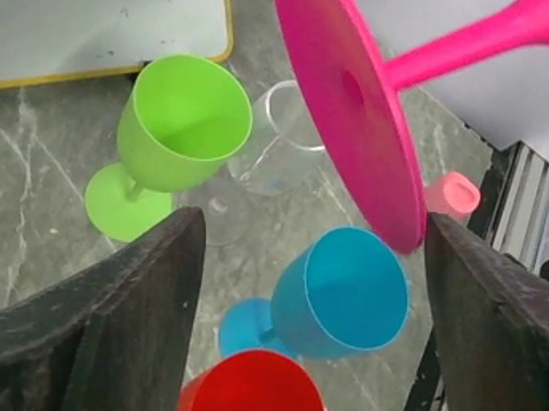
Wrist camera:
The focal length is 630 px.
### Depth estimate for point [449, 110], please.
Its depth is about 0.847 metres.

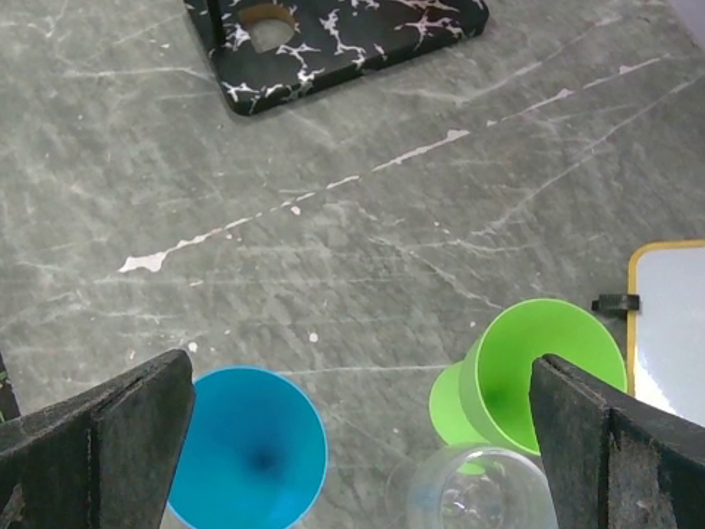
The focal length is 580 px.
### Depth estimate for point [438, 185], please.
Its depth is about 0.513 metres.

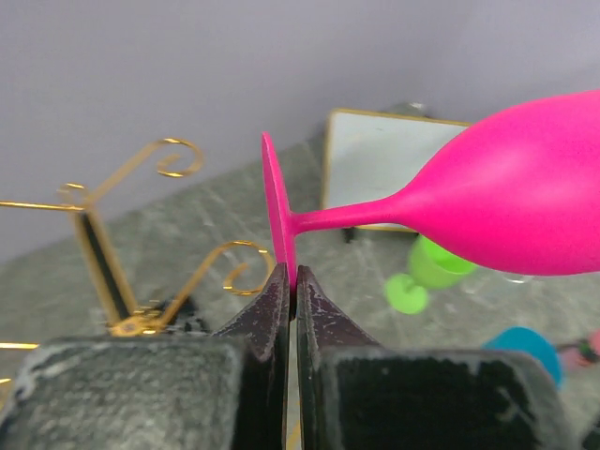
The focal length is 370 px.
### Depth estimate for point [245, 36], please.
Its depth is about 0.523 metres.

